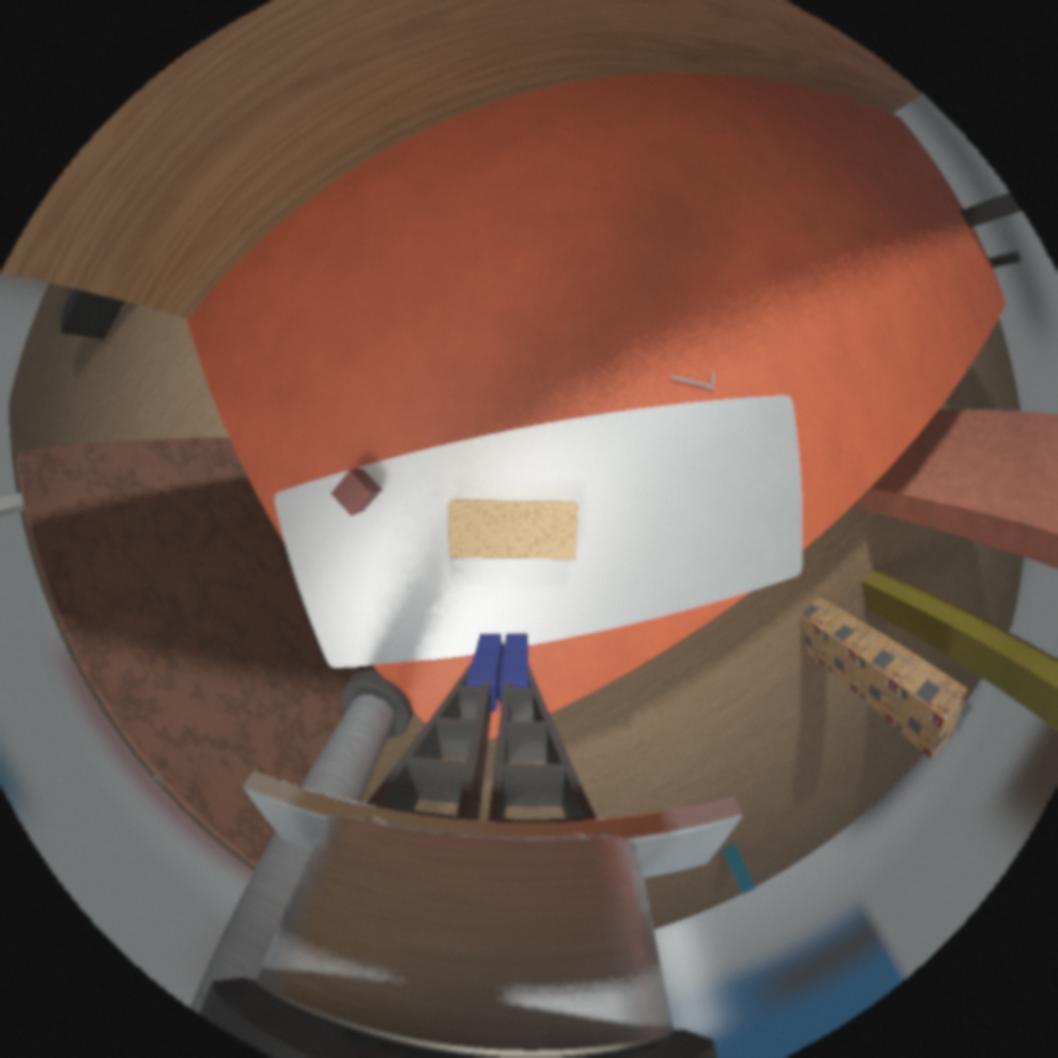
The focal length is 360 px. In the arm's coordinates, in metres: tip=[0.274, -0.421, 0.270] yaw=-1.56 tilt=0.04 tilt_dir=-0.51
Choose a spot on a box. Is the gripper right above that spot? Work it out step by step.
Box: pixel (512, 529)
Going straight down, the gripper lands at: (515, 534)
Offset right in the picture ≈ -0.002 m
Offset up in the picture ≈ 0.004 m
Picture right, in the arm's axes = (cos(yaw), sin(yaw)) = (cos(-1.56), sin(-1.56)) = (0.011, -1.000)
Picture up, in the arm's axes = (-sin(yaw), cos(yaw)) = (1.000, 0.011)
Move = offset right × picture right + offset up × picture up = -0.002 × (0.011, -1.000) + 0.004 × (1.000, 0.011) = (0.004, 0.002) m
New position = tip + move = (0.274, -0.421) + (0.004, 0.002) = (0.278, -0.419) m
Length of the move = √(0.004² + 0.002²) = 0.004 m
Lined up (within 0.02 m)? 0.004 < 0.02, so yes
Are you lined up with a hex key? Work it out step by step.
Hex key: pixel (696, 382)
Going straight down, the gripper lands at: (515, 534)
Offset right in the picture ≈ 0.179 m
Offset up in the picture ≈ 0.145 m
Picture right, in the arm's axes = (cos(yaw), sin(yaw)) = (cos(-1.56), sin(-1.56)) = (0.011, -1.000)
Picture up, in the arm's axes = (-sin(yaw), cos(yaw)) = (1.000, 0.011)
Move = offset right × picture right + offset up × picture up = 0.179 × (0.011, -1.000) + 0.145 × (1.000, 0.011) = (0.147, -0.177) m
New position = tip + move = (0.274, -0.421) + (0.147, -0.177) = (0.421, -0.598) m
Length of the move = √(0.147² + (-0.177)²) = 0.230 m
Lined up (within 0.02 m)? 0.230 ≥ 0.02, so no
